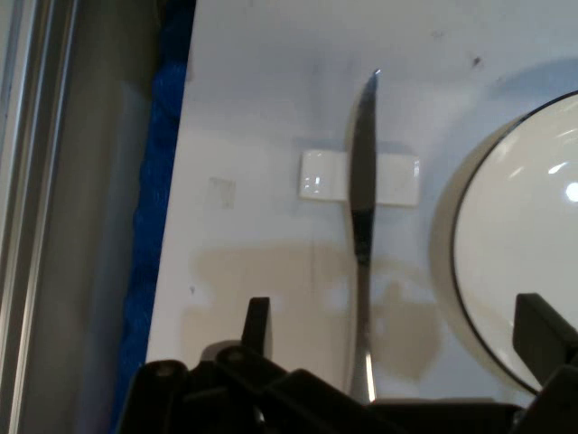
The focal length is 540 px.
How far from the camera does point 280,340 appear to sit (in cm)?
36.0

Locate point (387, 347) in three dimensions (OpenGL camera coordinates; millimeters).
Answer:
(62, -83, -346)

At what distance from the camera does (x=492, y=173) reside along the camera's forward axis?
319 mm

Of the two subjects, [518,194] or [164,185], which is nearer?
[518,194]

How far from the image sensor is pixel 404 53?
342 millimetres

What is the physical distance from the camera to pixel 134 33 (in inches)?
26.08

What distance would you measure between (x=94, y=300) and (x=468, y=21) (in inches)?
21.96

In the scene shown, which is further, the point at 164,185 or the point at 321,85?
the point at 164,185

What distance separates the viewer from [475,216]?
1.062ft

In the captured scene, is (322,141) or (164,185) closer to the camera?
(322,141)

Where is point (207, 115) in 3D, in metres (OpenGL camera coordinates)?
(-0.055, 0.068, -0.367)

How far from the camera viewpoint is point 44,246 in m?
0.44

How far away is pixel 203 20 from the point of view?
14.41 inches

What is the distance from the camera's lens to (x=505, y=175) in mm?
321

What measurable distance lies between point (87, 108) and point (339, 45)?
36.2cm

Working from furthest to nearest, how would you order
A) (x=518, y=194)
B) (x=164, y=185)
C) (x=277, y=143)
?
(x=164, y=185), (x=277, y=143), (x=518, y=194)

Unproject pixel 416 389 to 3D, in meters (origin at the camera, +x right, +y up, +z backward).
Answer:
(0.079, -0.108, -0.344)

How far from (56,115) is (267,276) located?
0.22 m

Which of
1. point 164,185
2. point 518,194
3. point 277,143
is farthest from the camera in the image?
point 164,185

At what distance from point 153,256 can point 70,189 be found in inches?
4.70

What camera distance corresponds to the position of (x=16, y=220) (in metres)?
0.41

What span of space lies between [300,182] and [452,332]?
5.21 inches

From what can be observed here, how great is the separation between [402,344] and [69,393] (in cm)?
50.6
